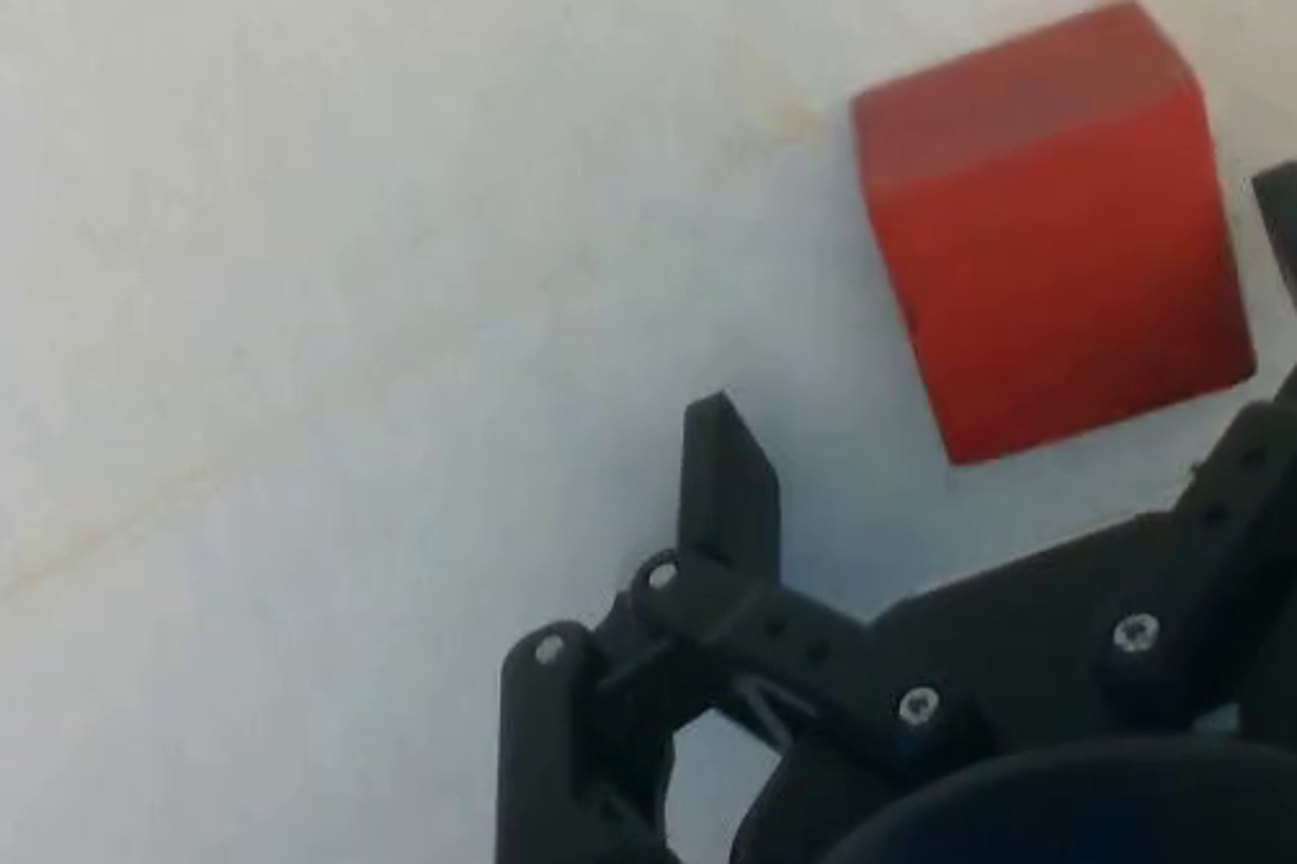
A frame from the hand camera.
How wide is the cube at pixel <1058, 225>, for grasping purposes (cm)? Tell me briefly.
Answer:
A grasp on the cube at pixel <1058, 225> requires a jaw opening of about 4.8 cm.
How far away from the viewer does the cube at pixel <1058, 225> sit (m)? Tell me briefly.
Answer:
Looking through the camera, the cube at pixel <1058, 225> is about 0.224 m away.
